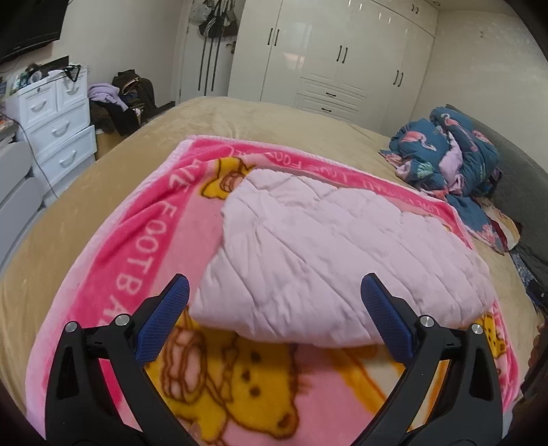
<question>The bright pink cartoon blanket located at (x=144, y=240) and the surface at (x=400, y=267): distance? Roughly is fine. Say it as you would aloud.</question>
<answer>fifteen inches</answer>
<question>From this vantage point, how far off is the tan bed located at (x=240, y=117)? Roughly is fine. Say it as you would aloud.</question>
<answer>thirty-nine inches</answer>
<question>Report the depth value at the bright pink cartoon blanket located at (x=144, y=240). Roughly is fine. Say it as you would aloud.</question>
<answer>twelve inches</answer>
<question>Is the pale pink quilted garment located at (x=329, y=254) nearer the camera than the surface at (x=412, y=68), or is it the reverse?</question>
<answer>the pale pink quilted garment located at (x=329, y=254)</answer>
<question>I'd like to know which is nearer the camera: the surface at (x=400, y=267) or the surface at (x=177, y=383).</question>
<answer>the surface at (x=177, y=383)</answer>
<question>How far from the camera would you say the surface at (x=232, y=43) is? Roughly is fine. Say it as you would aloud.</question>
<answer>eighty-three inches</answer>
